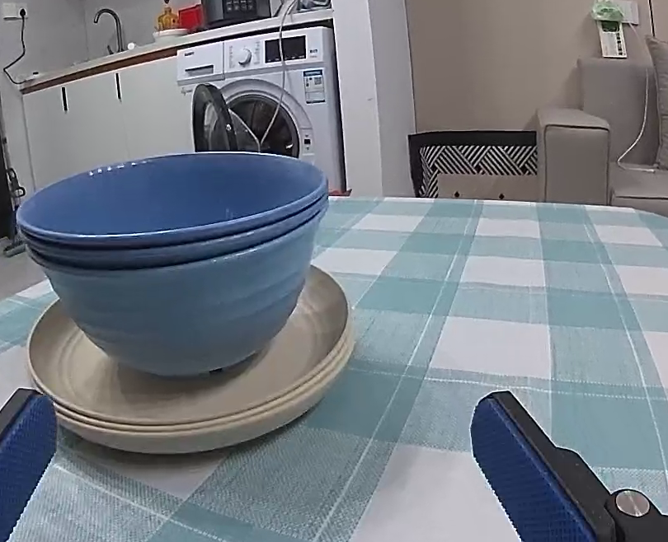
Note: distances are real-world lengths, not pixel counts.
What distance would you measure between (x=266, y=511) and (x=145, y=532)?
0.05 metres

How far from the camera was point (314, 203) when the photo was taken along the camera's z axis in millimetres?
226

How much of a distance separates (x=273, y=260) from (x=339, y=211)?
0.46 m

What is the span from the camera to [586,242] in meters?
0.48

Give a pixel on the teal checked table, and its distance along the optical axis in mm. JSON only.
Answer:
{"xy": [529, 344], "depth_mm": 301}

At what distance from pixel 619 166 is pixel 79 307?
163.5 cm

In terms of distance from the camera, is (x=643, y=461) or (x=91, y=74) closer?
(x=643, y=461)

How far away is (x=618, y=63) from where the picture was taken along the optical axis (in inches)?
59.63

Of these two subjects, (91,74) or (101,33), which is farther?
(101,33)

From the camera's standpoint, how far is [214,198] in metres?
0.32

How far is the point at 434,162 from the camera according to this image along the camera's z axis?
2009 mm

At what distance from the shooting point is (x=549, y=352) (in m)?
0.29

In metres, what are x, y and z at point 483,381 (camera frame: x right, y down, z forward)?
(0.083, 0.060, 0.266)

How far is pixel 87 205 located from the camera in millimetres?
284

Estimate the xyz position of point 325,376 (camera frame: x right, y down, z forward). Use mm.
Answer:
(-3, 49, 233)

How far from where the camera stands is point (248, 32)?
163.2cm

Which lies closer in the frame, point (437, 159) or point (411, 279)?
point (411, 279)

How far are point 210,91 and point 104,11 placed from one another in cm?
164.2
